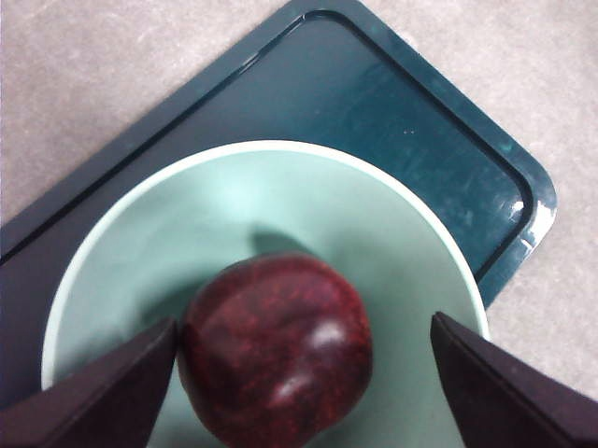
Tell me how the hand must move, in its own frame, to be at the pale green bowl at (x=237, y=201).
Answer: Left 2.5 cm, up 2.7 cm, forward 3.6 cm
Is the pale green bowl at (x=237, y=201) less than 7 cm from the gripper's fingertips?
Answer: Yes
